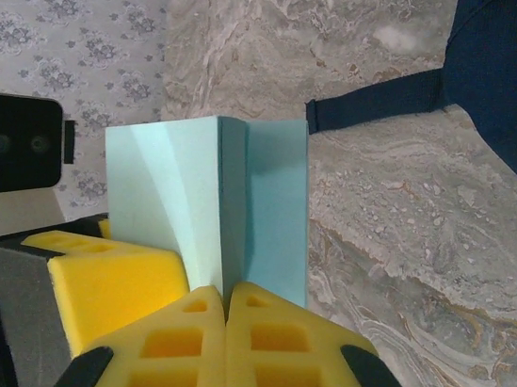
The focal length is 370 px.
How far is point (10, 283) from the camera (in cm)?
11.9
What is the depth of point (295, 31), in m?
0.31
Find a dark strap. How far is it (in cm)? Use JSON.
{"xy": [413, 94], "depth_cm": 20.8}
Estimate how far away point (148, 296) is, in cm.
10.7
